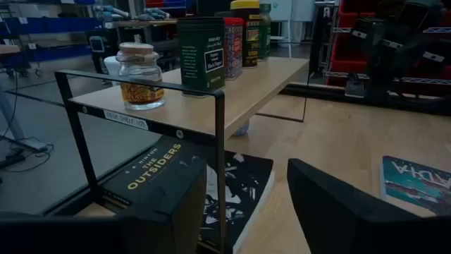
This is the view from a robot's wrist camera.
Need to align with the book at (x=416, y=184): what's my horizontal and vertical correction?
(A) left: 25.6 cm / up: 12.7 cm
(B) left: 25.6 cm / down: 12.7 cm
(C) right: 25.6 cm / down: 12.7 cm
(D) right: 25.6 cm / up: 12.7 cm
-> C
